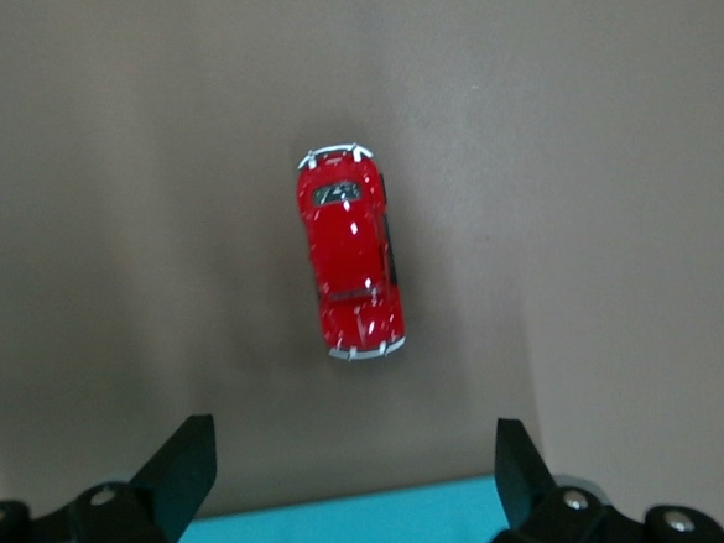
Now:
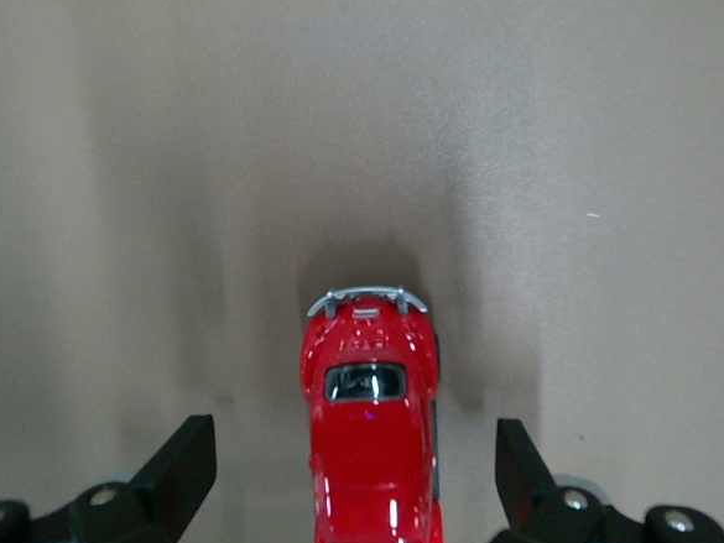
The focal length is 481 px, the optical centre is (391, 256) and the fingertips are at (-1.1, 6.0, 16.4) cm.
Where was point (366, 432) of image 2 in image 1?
[342, 221]
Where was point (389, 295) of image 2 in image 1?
[347, 149]
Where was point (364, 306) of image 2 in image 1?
[332, 157]
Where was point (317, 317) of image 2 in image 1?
[304, 167]
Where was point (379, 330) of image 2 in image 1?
[343, 167]
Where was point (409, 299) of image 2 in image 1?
[360, 150]
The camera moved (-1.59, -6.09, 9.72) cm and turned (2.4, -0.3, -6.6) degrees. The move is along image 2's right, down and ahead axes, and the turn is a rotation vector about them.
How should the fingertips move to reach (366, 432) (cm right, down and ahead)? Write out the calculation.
Match in image 1: (342, 221)
Lens distortion: small
With the camera's turn undone = (342, 221) rotated by (-2.4, 0.3, 6.6) degrees = (348, 236)
Parallax in y = 236 - 432 = -196 px
Pixels from centre = 236 - 256 = -20 px
Depth = (focal length * move down - pixels from centre * move ahead) / parallax = (481 * (-6.09) - (-20) * 9.72) / (-196) = (-2929.29 - (-194.4)) / (-196) = -2734.89 / (-196) = 14.0 cm
Right of the camera = (x - centre x) * depth / focal length = (366 - 391) * 14.0 / 481 = -0.7 cm
Down from the camera = (y - centre y) * depth / focal length = (432 - 256) * 14.0 / 481 = 5.1 cm
Offset = (right, down, depth) - fingertips = (-0.7, 5.1, 14.0) - (-1.1, 6.0, 16.4) = (0.4, -0.9, -2.4) cm
Is that point where the fingertips would close? maybe
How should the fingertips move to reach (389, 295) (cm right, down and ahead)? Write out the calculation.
Match in image 1: (347, 149)
Lens distortion: small
With the camera's turn undone = (347, 149) rotated by (-2.4, 0.3, 6.6) degrees = (361, 166)
Parallax in y = 166 - 295 = -129 px
Pixels from centre = 166 - 256 = -90 px
Depth = (focal length * move down - pixels from centre * move ahead) / parallax = (481 * (-6.09) - (-90) * 9.72) / (-129) = (-2929.29 - (-874.8)) / (-129) = -2054.49 / (-129) = 15.9 cm
Right of the camera = (x - centre x) * depth / focal length = (389 - 391) * 15.9 / 481 = -0.1 cm
Down from the camera = (y - centre y) * depth / focal length = (295 - 256) * 15.9 / 481 = 1.3 cm
Offset = (right, down, depth) - fingertips = (-0.1, 1.3, 15.9) - (-1.1, 6.0, 16.4) = (1.0, -4.7, -0.5) cm
Is that point where the fingertips would close? no
